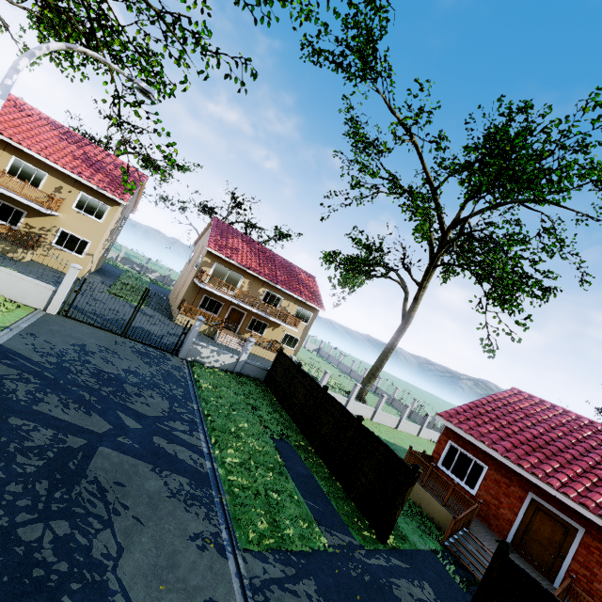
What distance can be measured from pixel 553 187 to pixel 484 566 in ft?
55.0

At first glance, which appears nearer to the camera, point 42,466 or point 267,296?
point 42,466

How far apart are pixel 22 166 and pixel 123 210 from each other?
22.3 feet

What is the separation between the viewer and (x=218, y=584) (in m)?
5.83

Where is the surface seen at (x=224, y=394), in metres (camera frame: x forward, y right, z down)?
(14.73, -3.75, 4.58)

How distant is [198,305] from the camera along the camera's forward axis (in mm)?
26844

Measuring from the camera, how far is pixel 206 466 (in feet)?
29.8

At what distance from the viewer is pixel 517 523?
38.7ft

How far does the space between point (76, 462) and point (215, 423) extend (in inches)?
203

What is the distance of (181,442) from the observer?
9.52 m

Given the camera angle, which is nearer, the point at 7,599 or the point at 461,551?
the point at 7,599

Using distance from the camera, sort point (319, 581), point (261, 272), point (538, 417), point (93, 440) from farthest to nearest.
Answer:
point (261, 272) > point (538, 417) > point (93, 440) > point (319, 581)

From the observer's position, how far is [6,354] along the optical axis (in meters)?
9.44

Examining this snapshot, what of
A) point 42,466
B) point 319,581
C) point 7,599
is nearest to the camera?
point 7,599

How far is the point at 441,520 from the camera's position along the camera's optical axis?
12.1 metres

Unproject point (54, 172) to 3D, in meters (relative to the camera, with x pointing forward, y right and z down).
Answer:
(21.00, -17.23, -8.96)

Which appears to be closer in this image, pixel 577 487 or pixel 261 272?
pixel 577 487

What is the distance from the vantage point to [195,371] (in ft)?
52.1

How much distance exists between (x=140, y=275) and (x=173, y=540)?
127 feet

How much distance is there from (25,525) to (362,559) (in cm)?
786

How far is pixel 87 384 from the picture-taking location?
10.0 metres

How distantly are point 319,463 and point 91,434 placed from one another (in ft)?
27.8

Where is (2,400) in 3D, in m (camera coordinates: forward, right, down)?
(7.55, -7.50, 2.49)
